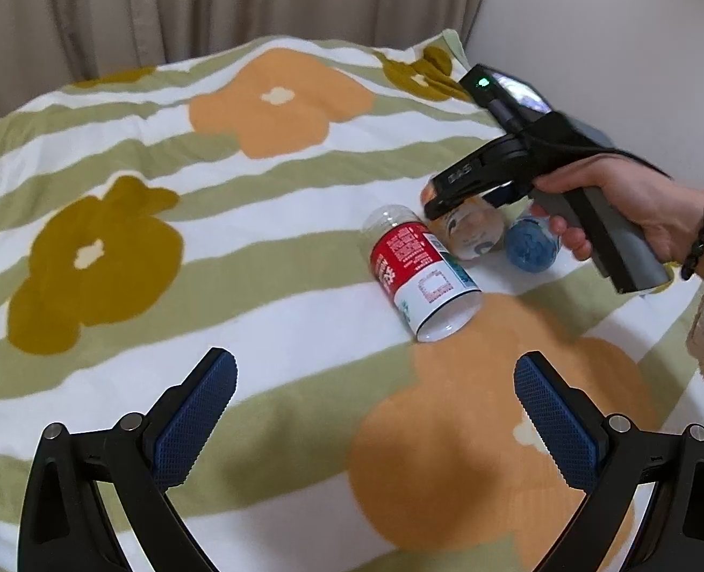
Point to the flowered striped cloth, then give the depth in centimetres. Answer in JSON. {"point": [215, 252], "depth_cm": 32.5}
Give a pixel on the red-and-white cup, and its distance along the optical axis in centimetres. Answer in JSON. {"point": [422, 279], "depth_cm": 25.4}
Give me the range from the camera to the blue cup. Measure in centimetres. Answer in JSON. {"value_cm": 32.0}
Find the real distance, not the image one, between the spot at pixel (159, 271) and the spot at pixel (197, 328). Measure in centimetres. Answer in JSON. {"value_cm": 8.7}
